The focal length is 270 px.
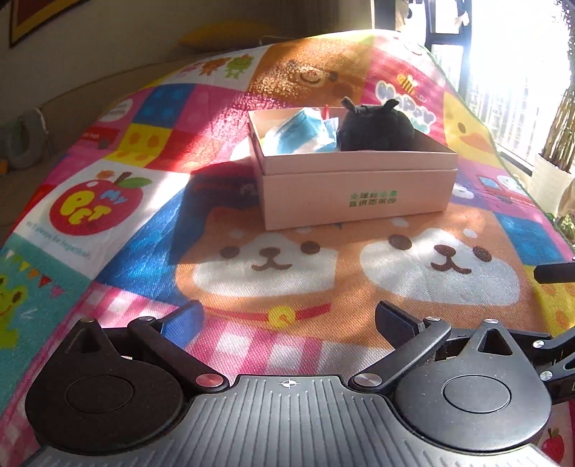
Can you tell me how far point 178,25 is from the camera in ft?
2.792

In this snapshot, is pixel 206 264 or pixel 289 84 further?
pixel 289 84

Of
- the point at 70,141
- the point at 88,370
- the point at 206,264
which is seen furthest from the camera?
the point at 70,141

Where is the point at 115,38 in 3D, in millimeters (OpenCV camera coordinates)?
(-829, -955, 809)

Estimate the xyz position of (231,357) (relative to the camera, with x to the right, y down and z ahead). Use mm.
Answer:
(-32, 68, 139)

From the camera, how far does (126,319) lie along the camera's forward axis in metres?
0.155

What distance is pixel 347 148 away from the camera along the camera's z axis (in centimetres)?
28.3

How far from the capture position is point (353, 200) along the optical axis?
0.233 meters

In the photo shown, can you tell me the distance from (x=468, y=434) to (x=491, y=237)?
0.263 metres

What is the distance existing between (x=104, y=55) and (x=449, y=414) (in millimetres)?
1498

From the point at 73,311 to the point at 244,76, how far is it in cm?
43.3

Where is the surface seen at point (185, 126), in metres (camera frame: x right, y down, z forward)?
(-0.170, -0.184, 0.397)

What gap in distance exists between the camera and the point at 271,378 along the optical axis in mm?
63

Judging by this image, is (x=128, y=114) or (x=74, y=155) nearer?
(x=74, y=155)

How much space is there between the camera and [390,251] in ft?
0.699

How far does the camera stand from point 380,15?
740mm

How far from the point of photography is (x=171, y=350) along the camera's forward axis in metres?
0.074

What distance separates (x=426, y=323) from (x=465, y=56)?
2.919 metres

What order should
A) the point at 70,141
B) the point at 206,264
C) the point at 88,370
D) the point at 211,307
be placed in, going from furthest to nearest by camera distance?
the point at 70,141, the point at 206,264, the point at 211,307, the point at 88,370

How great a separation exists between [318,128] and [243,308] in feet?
0.590

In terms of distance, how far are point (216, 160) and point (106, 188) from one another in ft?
0.543

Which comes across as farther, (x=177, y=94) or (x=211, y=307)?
(x=177, y=94)

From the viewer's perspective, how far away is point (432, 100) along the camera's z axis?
1.509 feet
